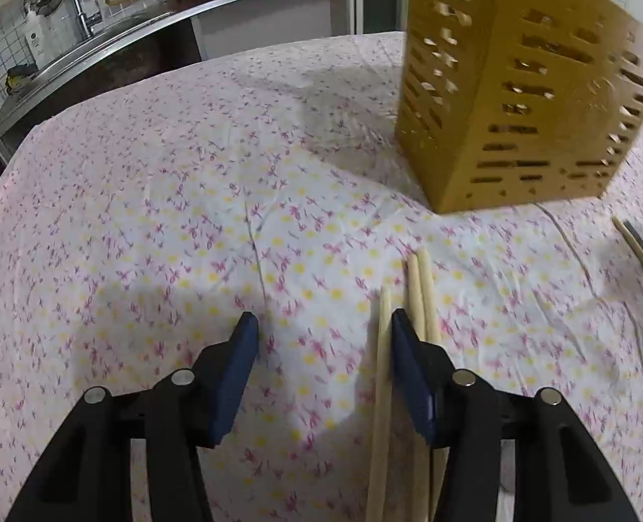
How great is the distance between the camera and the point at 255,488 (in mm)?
89

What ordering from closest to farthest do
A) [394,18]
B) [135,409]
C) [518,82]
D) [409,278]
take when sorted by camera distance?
[135,409]
[518,82]
[409,278]
[394,18]

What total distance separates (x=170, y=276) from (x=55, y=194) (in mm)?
156

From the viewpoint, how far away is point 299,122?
189mm

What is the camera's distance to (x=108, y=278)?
13.5 centimetres

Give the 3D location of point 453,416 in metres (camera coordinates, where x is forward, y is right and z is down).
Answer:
(0.064, 0.032, 0.038)

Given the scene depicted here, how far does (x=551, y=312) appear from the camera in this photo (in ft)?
0.379

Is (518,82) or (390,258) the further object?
(390,258)

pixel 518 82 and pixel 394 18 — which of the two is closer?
pixel 518 82

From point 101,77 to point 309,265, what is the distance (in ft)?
2.683

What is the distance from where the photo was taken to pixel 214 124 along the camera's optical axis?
0.195m

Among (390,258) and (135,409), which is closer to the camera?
(135,409)

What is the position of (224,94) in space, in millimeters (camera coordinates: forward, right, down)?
(220, -80, -136)

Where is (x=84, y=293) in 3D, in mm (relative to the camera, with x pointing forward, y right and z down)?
(131, -127, 19)

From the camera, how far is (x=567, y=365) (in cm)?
10.2

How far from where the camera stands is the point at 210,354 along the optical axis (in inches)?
3.42

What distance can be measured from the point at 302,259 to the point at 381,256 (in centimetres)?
3.5

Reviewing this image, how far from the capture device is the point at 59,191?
17.6cm

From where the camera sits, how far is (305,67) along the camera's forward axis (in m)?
0.238

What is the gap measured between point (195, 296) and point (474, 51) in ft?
0.492

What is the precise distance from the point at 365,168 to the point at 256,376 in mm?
120

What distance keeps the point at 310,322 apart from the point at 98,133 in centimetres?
26.3

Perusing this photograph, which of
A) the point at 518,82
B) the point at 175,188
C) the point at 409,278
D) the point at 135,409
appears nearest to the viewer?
the point at 135,409
